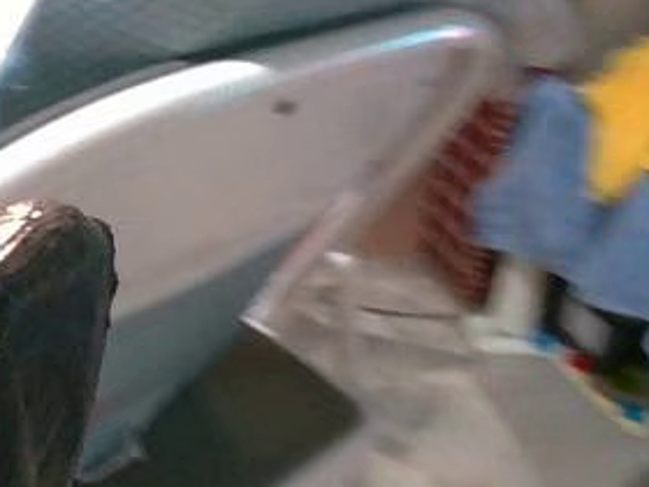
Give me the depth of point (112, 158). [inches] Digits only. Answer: 13.0
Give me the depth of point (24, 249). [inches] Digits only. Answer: 3.2
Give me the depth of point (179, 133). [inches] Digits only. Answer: 13.6
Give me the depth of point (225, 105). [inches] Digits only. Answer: 13.7
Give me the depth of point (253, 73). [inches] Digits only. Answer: 13.9
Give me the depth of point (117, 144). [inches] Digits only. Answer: 12.8
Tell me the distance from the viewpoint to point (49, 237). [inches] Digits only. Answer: 3.4
